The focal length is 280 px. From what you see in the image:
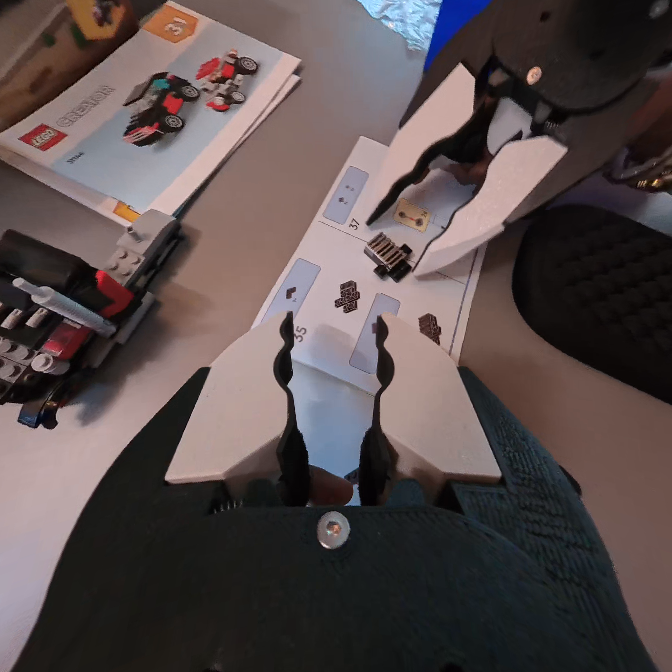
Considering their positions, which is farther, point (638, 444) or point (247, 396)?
point (638, 444)

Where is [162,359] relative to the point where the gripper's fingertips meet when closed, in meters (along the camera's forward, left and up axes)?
(0.017, 0.098, -0.023)

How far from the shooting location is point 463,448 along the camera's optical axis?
0.067m

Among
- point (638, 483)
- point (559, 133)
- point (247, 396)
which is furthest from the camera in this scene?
point (638, 483)

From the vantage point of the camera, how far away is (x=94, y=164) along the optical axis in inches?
7.51

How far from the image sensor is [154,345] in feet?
0.532

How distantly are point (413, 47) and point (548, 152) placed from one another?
0.790 ft

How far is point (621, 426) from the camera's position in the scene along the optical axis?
182 millimetres

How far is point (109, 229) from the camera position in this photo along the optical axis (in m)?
0.181

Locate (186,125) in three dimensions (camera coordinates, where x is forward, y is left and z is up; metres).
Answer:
(0.213, 0.113, 0.160)

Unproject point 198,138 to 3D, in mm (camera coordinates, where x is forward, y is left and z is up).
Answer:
(211, 103, 148)

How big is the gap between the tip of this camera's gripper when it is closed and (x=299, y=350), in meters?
0.040

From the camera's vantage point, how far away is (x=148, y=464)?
0.064m

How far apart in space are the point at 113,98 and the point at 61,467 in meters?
0.257

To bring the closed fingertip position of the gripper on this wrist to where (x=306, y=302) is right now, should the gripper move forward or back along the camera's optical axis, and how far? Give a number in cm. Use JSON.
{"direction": "forward", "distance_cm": 3.9}

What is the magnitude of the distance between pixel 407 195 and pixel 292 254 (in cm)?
10.5

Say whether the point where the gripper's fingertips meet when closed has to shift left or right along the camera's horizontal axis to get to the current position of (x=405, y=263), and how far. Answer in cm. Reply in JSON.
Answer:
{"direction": "right", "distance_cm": 4.9}

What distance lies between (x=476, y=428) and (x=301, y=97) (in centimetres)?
29.0

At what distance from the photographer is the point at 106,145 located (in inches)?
7.77

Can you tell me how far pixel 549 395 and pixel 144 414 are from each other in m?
0.243

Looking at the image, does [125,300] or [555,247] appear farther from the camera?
[555,247]

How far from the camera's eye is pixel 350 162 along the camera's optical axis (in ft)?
0.736

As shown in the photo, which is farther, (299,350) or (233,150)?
(233,150)

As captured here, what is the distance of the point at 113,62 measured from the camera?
22.3 centimetres

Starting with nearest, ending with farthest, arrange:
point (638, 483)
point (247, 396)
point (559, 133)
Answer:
point (247, 396) < point (559, 133) < point (638, 483)

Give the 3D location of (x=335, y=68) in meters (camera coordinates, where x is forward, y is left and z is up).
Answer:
(0.257, 0.000, 0.243)

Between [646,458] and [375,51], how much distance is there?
0.397 meters
